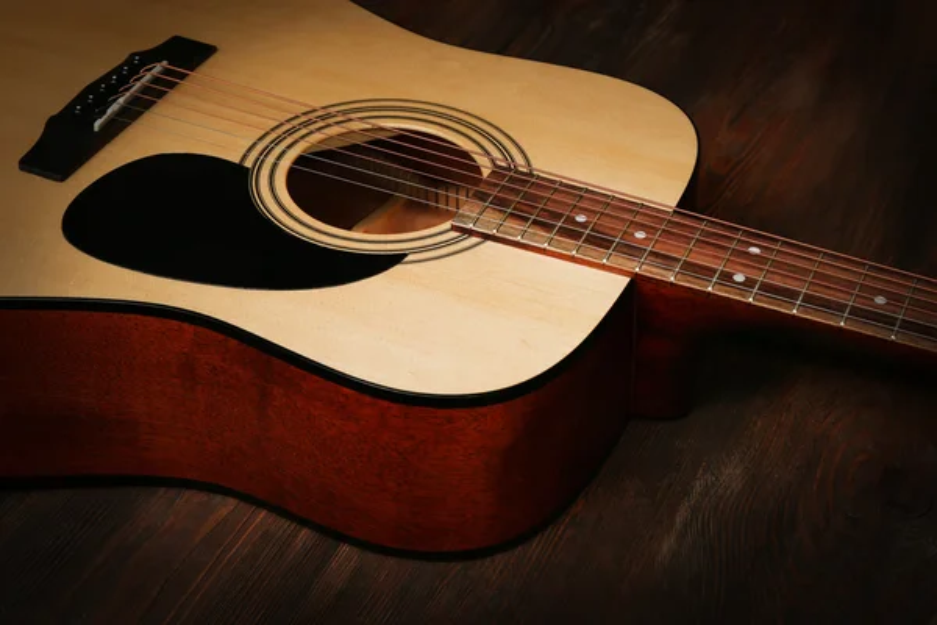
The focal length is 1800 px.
> What is the longest dimension of the sound hole located at (383, 182)? Answer in a sentence.
It's about 10.4 cm long.
> Checking: how far is the guitar bridge from my camera right now? Tell me briefly.
94.7 cm or so.
> how far between the fret located at (689, 250) and the guitar bridge located at (111, 107)
Tell me briefly.
About 31.7 cm, straight-line.
